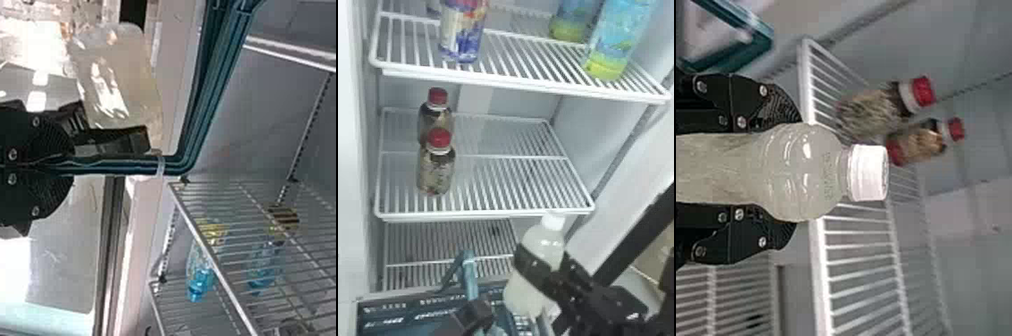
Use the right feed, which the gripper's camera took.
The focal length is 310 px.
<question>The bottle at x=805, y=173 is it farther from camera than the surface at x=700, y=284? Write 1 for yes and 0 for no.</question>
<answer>0</answer>
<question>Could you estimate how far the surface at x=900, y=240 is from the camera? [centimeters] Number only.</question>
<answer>62.1</answer>
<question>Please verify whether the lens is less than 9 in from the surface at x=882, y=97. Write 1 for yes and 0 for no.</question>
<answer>0</answer>
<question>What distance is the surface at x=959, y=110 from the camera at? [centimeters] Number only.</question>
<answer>61.5</answer>
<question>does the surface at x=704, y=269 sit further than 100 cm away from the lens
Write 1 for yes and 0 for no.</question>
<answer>0</answer>
